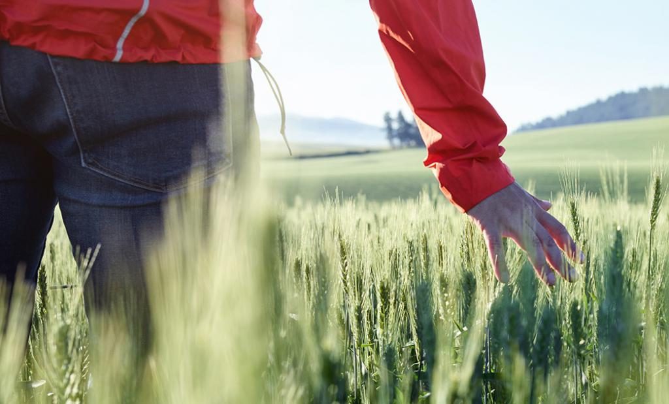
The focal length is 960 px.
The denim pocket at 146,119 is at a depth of 966mm.
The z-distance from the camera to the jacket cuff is 1059mm.
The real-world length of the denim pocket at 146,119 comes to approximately 180mm.
